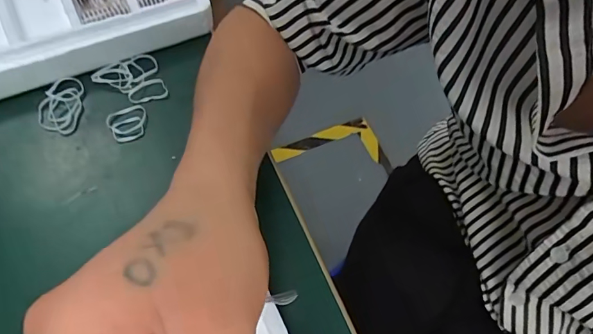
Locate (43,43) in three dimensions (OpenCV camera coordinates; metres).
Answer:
(-0.204, -0.100, 0.360)

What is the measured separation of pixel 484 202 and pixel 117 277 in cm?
36.8

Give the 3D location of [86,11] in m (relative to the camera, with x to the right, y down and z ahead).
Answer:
(-0.182, -0.134, 0.387)

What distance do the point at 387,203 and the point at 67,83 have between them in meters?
0.344

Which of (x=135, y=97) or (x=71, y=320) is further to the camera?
(x=135, y=97)

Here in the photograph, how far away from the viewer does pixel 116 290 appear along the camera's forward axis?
13.9 cm

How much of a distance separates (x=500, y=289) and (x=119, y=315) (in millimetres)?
363

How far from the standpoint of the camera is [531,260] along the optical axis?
1.127ft

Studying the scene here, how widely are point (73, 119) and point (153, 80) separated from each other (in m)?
0.073

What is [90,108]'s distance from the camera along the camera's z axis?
0.373m

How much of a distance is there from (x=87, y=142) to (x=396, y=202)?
1.045 ft

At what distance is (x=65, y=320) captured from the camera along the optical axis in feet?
0.433

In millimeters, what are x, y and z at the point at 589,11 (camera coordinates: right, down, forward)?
(131, -69, 200)

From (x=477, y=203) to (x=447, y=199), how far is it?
38 mm

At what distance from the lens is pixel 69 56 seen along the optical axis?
36.4 centimetres

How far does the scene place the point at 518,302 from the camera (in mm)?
393

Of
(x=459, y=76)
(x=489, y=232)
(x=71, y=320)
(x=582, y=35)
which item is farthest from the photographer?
(x=489, y=232)

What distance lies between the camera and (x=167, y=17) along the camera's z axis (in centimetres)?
38.7

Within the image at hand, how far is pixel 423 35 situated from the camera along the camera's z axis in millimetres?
316

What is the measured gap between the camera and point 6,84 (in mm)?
357

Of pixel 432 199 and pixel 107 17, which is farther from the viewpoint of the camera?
pixel 432 199

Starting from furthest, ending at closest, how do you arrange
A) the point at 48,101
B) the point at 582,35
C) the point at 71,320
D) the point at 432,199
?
1. the point at 432,199
2. the point at 48,101
3. the point at 582,35
4. the point at 71,320

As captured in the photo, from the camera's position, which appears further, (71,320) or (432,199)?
(432,199)
